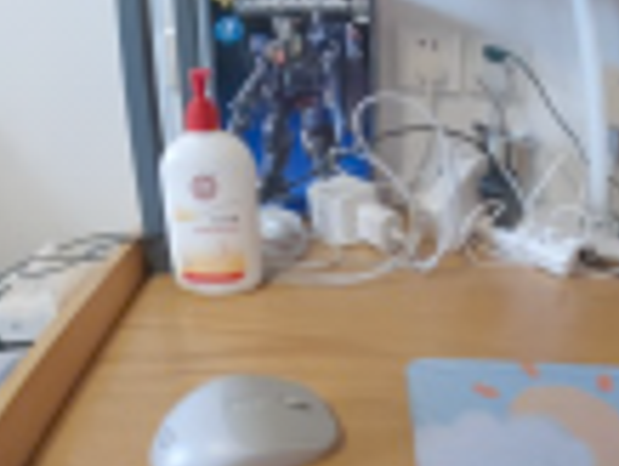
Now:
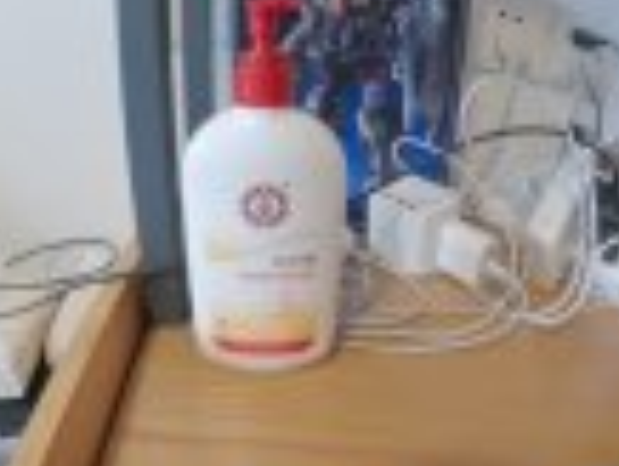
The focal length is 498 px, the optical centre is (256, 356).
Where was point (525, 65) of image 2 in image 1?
[442, 82]
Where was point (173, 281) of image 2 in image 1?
[162, 242]
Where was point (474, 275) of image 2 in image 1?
[381, 239]
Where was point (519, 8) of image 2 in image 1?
[435, 36]
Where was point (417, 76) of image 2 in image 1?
[342, 102]
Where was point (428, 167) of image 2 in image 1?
[357, 169]
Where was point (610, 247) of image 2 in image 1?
[500, 214]
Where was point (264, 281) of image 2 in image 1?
[207, 233]
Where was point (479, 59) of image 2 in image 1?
[404, 82]
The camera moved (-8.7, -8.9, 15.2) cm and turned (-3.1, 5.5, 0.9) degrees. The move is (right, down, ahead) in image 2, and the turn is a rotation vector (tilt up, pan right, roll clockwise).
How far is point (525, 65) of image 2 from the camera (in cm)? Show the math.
In image 1: (442, 82)
Lens distortion: too large to triangulate
Depth by eye ≈ 37.7 cm
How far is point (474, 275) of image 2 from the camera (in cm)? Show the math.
In image 1: (381, 239)
Lens distortion: too large to triangulate
Depth by eye ≈ 35.3 cm
